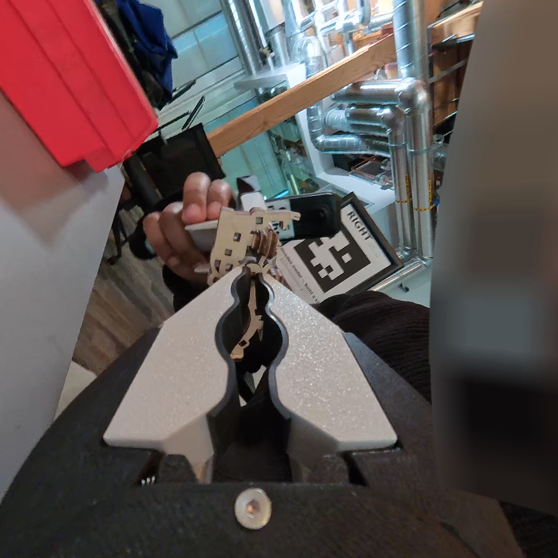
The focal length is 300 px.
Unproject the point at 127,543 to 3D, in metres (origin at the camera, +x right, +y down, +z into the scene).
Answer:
(-0.023, 0.040, 0.042)

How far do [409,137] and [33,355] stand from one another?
2.999 meters

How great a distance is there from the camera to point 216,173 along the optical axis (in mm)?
2508

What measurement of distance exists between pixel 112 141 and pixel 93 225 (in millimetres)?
82

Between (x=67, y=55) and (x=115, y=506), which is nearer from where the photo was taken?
(x=115, y=506)

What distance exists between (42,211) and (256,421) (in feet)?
0.875

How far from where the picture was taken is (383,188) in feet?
11.888

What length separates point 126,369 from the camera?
0.252ft

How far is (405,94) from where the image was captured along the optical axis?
2.440 meters

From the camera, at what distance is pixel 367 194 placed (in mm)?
3646

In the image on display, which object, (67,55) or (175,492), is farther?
(67,55)

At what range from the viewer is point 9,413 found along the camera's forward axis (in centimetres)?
11.2

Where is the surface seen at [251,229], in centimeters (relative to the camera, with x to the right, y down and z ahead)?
(-1.4, -2.4, 15.2)

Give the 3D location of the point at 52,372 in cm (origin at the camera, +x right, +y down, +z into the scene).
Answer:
(-11.6, 4.8, 14.5)

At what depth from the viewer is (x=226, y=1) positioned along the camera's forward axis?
5103 mm

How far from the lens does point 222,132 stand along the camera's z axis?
2707 millimetres

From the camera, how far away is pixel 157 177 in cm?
235.6

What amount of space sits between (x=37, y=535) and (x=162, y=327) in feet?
0.182

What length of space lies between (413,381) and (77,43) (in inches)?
16.21

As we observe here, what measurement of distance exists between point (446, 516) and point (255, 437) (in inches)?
10.57
